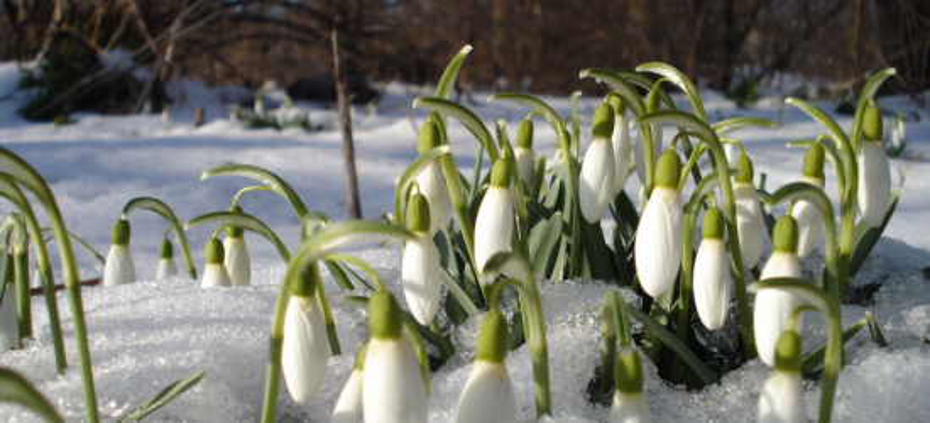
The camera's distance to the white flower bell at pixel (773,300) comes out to 7in.
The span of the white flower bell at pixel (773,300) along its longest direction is 1in.
